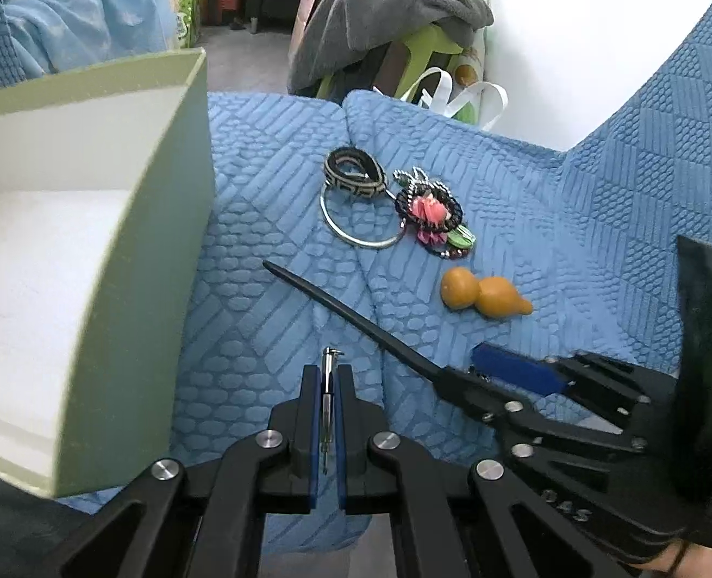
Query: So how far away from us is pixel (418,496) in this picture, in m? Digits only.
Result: 0.060
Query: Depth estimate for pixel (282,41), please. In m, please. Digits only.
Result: 1.142
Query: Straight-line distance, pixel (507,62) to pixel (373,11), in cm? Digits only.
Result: 37.0
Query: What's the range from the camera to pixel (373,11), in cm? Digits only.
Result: 50.3
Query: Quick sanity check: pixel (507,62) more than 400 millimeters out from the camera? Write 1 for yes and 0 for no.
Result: 1
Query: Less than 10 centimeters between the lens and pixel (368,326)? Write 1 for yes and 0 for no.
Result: 0
